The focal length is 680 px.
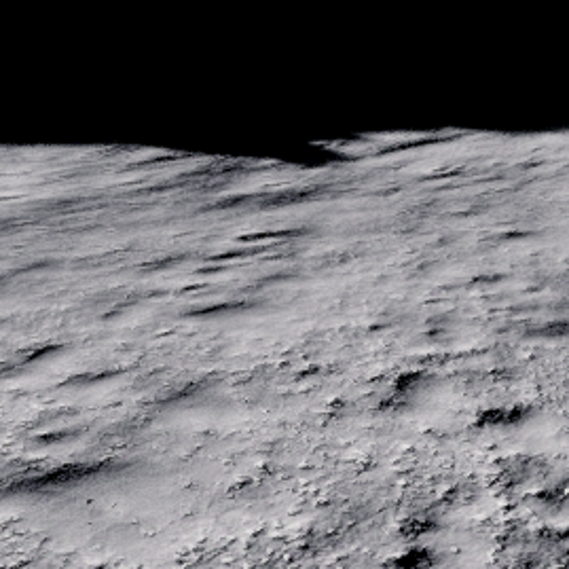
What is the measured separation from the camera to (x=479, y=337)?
798 cm

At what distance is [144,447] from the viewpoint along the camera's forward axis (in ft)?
18.4

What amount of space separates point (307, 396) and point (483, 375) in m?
1.82

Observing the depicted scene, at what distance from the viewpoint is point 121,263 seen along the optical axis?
447 inches

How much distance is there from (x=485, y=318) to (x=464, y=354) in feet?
3.87

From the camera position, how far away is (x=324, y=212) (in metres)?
14.2

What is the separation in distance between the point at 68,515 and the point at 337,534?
6.46ft

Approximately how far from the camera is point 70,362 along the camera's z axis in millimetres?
7391

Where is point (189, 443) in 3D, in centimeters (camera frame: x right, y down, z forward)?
(-83, 139, 568)

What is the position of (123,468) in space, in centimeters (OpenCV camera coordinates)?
(-132, 152, 528)

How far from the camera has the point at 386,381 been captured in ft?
22.5

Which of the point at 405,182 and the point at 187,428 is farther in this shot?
the point at 405,182

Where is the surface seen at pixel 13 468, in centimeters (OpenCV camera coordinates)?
(-226, 154, 527)

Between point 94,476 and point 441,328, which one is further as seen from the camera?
point 441,328

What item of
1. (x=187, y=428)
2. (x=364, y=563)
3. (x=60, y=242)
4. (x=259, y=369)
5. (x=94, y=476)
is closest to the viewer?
(x=364, y=563)

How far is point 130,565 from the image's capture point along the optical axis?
4.14 meters

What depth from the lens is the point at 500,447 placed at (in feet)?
18.5

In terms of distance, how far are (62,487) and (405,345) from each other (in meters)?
4.22

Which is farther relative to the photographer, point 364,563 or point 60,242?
point 60,242

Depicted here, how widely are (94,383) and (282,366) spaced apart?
200cm

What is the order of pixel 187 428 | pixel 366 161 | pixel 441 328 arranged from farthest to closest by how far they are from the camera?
pixel 366 161
pixel 441 328
pixel 187 428

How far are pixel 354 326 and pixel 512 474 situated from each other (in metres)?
3.37

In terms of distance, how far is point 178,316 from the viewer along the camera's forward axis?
8.82m
